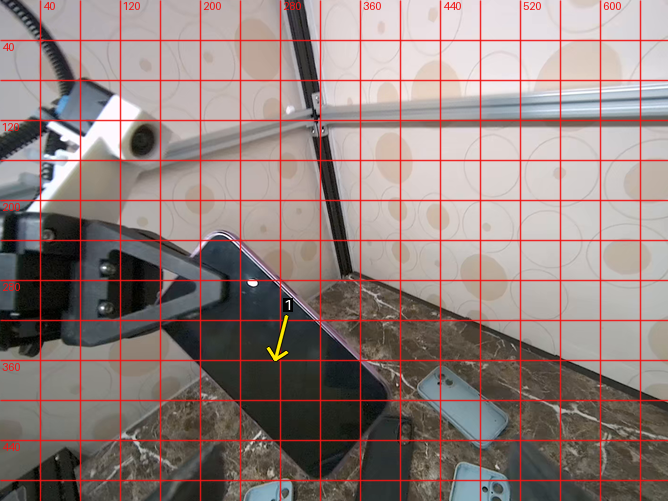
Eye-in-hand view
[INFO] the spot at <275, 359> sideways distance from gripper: 2 inches to the left.
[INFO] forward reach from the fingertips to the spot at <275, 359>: 3 inches.
